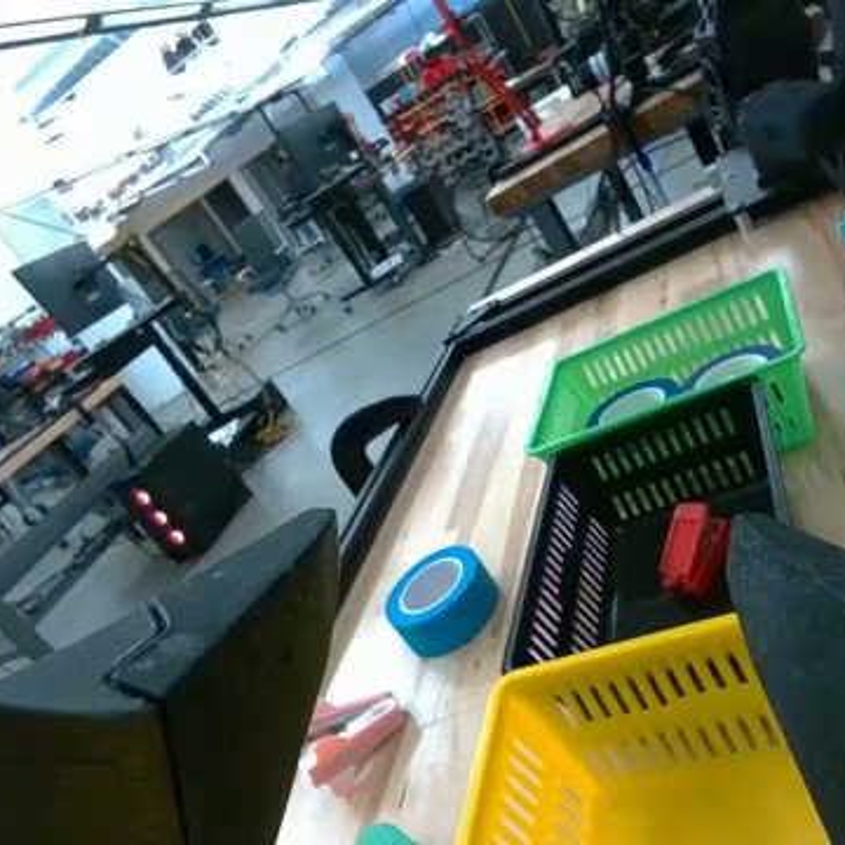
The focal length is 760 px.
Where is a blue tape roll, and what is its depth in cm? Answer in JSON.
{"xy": [444, 597], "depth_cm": 40.9}
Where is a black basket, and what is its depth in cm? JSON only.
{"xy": [688, 456], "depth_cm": 38.4}
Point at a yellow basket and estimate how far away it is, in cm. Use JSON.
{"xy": [632, 749], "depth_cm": 27.3}
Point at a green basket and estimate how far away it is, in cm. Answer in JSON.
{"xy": [740, 318], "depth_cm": 45.5}
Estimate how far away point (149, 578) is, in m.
3.389
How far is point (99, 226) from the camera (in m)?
4.232
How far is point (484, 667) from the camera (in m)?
0.382
